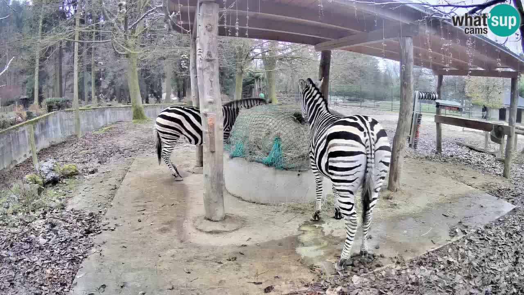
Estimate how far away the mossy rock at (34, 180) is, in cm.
702.3
